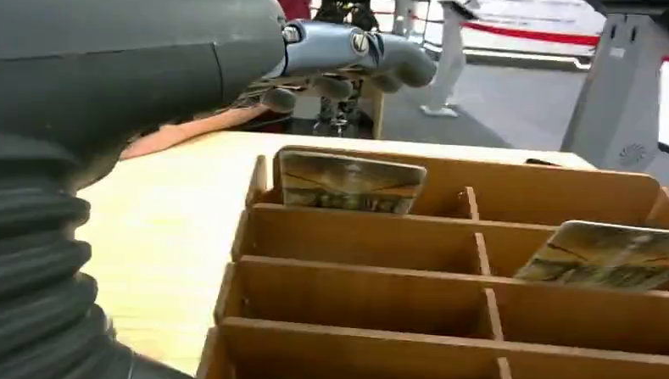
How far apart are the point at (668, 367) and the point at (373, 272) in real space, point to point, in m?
Best guess: 0.105 metres.
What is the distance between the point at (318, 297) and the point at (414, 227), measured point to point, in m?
I'd say 0.052 metres.
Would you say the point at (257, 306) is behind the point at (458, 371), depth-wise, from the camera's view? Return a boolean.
True
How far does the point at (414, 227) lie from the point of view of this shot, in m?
It's about 0.163 metres away.
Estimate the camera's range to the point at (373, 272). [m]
Roughly 0.148 metres.
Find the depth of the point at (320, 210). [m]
Somewhere near 0.166 metres.
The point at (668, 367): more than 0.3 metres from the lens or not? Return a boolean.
False
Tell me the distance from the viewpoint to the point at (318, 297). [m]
Around 0.157 metres.
